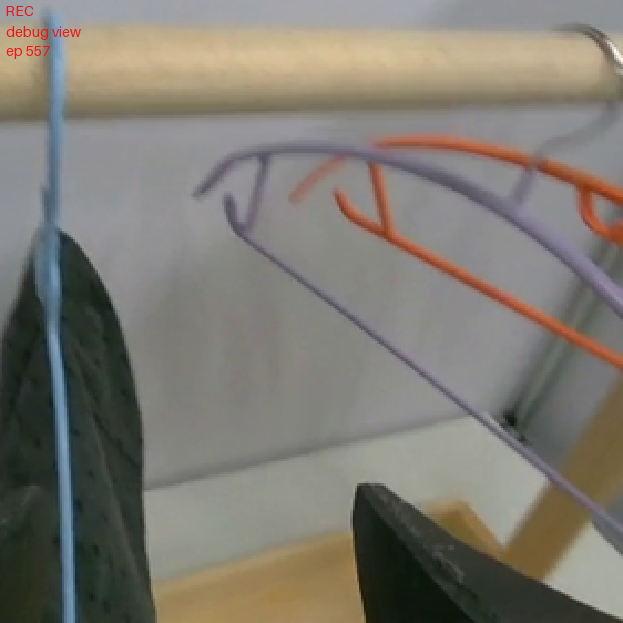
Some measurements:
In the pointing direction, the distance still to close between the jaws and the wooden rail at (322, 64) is 7 in.
